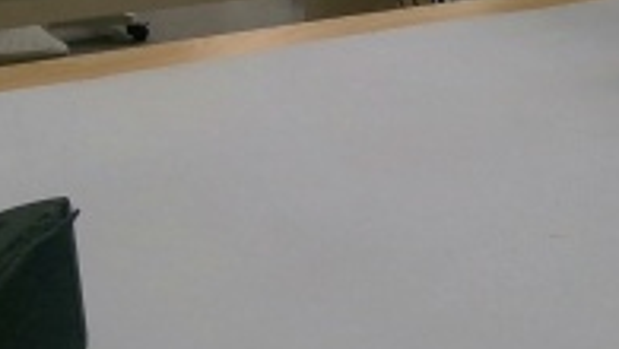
**Please tell me the depth of the surface at (547, 328) as seen from the camera. Use a full sentence.**
From where the picture was taken, the surface at (547, 328) is about 233 mm away.

**Please tell me the depth of the surface at (407, 4) as seen from the camera. Use a full sentence.**
From where the picture was taken, the surface at (407, 4) is about 1785 mm away.

**Please tell me the depth of the surface at (30, 239) as seen from the camera. Use a full sentence.**
From where the picture was taken, the surface at (30, 239) is about 80 mm away.

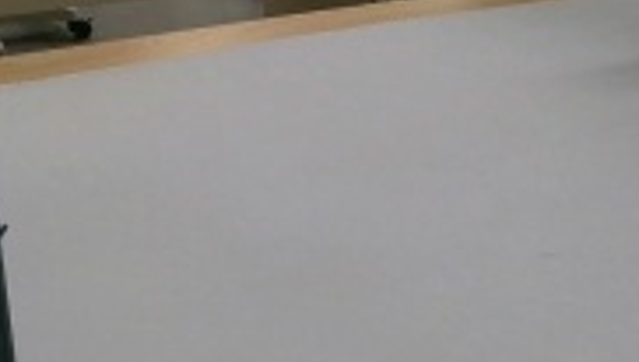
**Please tell me the depth of the surface at (226, 149) as seen from the camera. Use a full sentence.**
From where the picture was taken, the surface at (226, 149) is about 350 mm away.

**Please tell me the depth of the surface at (373, 40) as seen from the camera. Use a full sentence.**
From where the picture was taken, the surface at (373, 40) is about 486 mm away.

**Please tell me the depth of the surface at (121, 5) as seen from the camera. Use a full sentence.**
From where the picture was taken, the surface at (121, 5) is about 1540 mm away.

